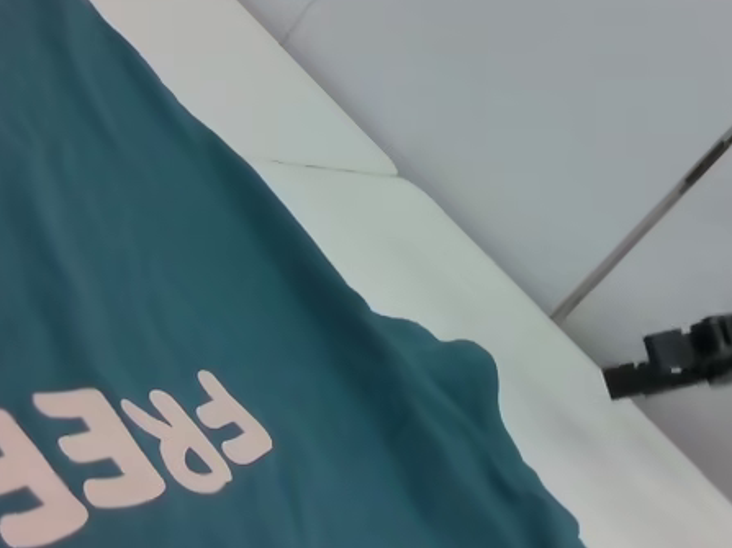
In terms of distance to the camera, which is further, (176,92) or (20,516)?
(176,92)

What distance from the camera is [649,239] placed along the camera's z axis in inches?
32.16

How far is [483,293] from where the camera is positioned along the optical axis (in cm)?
78.7

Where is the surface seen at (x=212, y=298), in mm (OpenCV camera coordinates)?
(-76, 12, 494)

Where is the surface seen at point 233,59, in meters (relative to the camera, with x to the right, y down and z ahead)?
(-0.109, -0.177, 0.820)

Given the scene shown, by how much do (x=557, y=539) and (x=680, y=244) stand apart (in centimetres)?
37.9

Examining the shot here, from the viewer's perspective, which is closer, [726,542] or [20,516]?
[20,516]

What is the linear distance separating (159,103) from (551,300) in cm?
38.8

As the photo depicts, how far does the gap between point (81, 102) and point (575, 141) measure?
43.5cm

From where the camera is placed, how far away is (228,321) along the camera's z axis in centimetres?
48.8

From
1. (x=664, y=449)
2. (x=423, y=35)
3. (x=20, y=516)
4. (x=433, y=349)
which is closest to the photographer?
(x=20, y=516)

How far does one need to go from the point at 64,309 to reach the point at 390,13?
57.9 centimetres

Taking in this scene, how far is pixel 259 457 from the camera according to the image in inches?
16.58

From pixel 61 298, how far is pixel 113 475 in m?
0.090

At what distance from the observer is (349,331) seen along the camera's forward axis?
54.1cm

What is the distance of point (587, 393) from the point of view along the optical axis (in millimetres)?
764

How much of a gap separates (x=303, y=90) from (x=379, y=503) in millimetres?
516

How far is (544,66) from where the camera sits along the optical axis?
0.846m

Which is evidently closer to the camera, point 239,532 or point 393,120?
point 239,532

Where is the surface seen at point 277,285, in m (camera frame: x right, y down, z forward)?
(-0.049, 0.006, 0.550)

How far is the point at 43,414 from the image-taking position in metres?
0.356

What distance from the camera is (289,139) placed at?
2.489 ft

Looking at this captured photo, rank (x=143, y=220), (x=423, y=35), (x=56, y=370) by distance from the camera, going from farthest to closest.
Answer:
1. (x=423, y=35)
2. (x=143, y=220)
3. (x=56, y=370)
